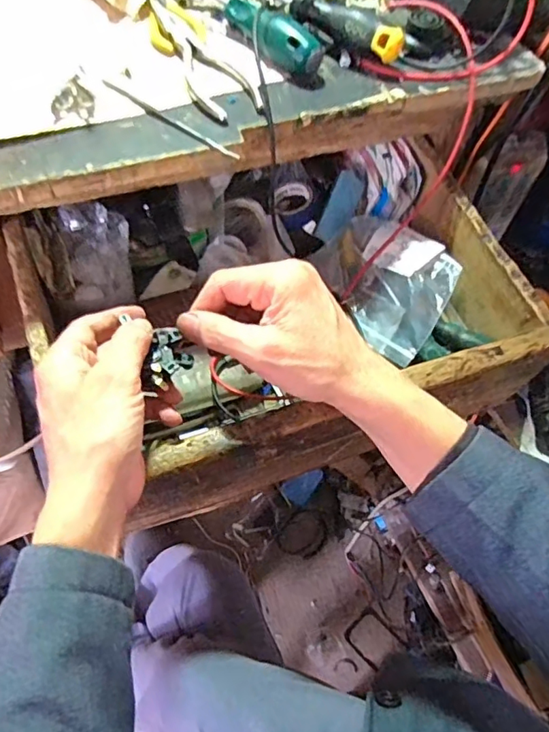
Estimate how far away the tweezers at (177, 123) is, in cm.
38.5
